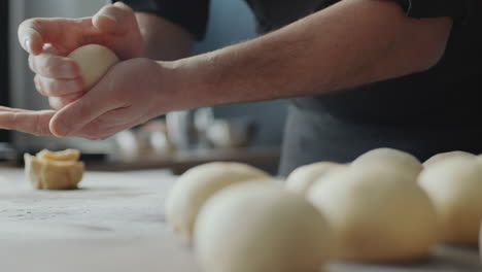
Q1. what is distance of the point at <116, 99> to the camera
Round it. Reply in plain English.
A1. That's 77cm.

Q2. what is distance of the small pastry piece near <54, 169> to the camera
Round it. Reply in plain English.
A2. That's 83cm.

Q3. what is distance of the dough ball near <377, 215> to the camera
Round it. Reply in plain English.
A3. That's 51cm.

